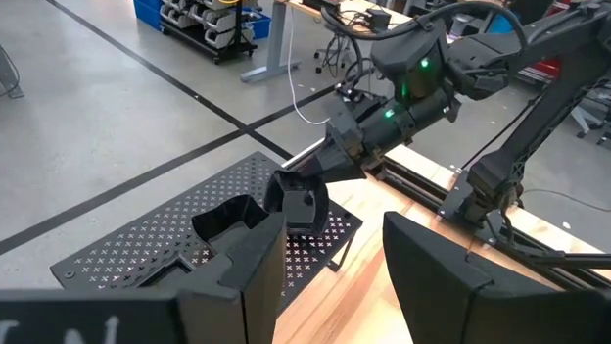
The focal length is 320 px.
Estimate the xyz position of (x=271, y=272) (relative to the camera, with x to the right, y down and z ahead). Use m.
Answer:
(-0.009, 0.026, 0.082)

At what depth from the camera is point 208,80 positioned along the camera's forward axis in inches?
105.95

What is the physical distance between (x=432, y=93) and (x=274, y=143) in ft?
6.174

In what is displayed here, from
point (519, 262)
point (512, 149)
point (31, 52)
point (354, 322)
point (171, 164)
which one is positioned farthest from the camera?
point (31, 52)

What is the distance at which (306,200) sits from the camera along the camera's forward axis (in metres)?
0.437

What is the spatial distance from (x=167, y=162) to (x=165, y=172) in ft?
0.304

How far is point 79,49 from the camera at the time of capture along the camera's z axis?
2.730 m

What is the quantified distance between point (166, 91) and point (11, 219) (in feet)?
4.464

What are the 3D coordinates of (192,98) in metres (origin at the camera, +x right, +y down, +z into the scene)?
(-0.872, -0.566, 2.447)

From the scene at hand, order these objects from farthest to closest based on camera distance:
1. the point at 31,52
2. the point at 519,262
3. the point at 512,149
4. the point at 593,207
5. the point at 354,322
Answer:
the point at 31,52 > the point at 593,207 > the point at 519,262 > the point at 512,149 > the point at 354,322

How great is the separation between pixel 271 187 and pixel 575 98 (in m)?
0.484

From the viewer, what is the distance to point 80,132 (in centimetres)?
194.6

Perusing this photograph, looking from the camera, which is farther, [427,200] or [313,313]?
[427,200]

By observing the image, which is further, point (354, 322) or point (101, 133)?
point (101, 133)

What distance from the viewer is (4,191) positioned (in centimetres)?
153.0

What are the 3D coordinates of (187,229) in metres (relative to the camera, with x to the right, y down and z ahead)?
(-0.150, 0.074, 0.404)

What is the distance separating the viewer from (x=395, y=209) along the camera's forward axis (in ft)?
2.266

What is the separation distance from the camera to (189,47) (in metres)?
3.114

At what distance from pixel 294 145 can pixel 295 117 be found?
37.1cm

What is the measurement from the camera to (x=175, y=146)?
2.006m

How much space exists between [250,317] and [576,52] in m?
0.587

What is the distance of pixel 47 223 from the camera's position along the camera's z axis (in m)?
1.445

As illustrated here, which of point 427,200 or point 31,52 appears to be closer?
point 427,200
